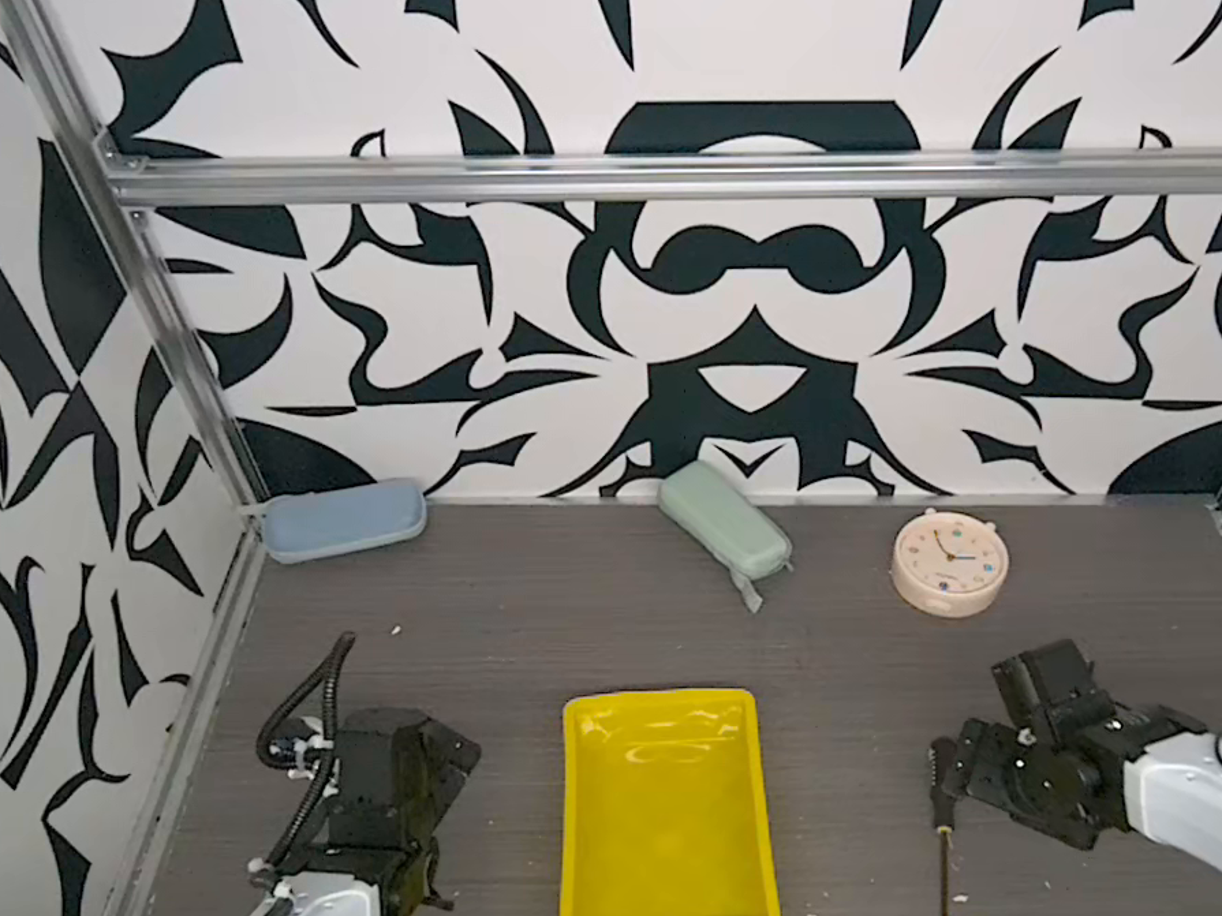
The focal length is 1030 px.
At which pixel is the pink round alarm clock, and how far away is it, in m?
(948, 564), 1.142 m
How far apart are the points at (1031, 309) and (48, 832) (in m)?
1.06
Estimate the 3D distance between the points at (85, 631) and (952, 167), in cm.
91.5
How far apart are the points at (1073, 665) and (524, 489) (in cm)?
75.0
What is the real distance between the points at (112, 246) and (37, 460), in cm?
24.6
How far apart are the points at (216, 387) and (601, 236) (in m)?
0.47
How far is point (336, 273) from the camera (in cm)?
104.9
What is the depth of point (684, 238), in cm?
102.6
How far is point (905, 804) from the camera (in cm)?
98.7
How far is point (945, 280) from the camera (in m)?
1.06
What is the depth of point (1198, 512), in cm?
124.8
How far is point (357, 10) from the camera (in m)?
0.85
